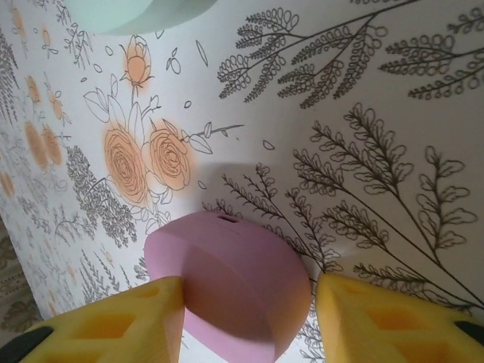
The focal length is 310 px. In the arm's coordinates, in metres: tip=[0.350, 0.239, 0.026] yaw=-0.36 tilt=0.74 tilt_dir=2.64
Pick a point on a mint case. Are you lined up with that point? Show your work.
Mint case: pixel (142, 1)
Spot straight below the gripper: (252, 290)
Offset right in the image: about -0.021 m
Offset up in the image: about 0.078 m
Image right, in the arm's axes = (cos(yaw), sin(yaw)) = (cos(-0.36), sin(-0.36)) = (0.936, -0.352)
Image up, in the arm's axes = (-sin(yaw), cos(yaw)) = (0.352, 0.936)
Move = offset right * image right + offset up * image up = -0.021 * (0.936, -0.352) + 0.078 * (0.352, 0.936) = (0.008, 0.080) m
New position = tip + move = (0.350, 0.239) + (0.008, 0.080) = (0.358, 0.319) m
Distance to move = sqrt(0.008^2 + 0.080^2) = 0.080 m
Lined up (within 0.02 m)? 0.080 >= 0.02, so no
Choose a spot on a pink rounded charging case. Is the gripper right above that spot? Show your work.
Pink rounded charging case: pixel (230, 275)
Spot straight below the gripper: (252, 290)
Offset right in the image: about 0.001 m
Offset up in the image: about 0.011 m
Image right, in the arm's axes = (cos(yaw), sin(yaw)) = (cos(-0.36), sin(-0.36)) = (0.936, -0.352)
Image up, in the arm's axes = (-sin(yaw), cos(yaw)) = (0.352, 0.936)
Move = offset right * image right + offset up * image up = 0.001 * (0.936, -0.352) + 0.011 * (0.352, 0.936) = (0.005, 0.010) m
New position = tip + move = (0.350, 0.239) + (0.005, 0.010) = (0.355, 0.249) m
Distance to move = sqrt(0.005^2 + 0.010^2) = 0.011 m
Lined up (within 0.02 m)? 0.011 < 0.02, so yes
